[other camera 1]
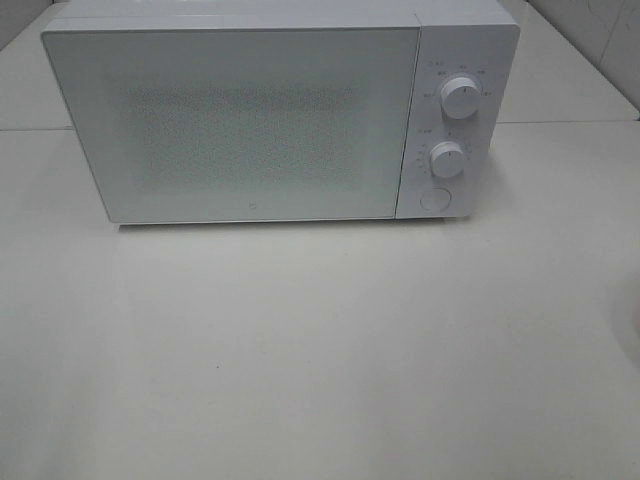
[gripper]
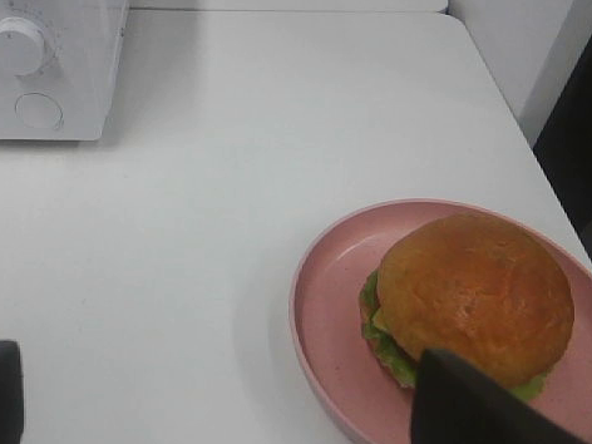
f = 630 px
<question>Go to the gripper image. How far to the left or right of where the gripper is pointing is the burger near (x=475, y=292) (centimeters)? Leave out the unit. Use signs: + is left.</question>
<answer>-12.8</answer>
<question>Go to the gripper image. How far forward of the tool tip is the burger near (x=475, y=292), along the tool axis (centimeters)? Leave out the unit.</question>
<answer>17.7</answer>
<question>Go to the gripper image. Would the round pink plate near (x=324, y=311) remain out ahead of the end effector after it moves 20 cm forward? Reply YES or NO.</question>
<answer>YES</answer>
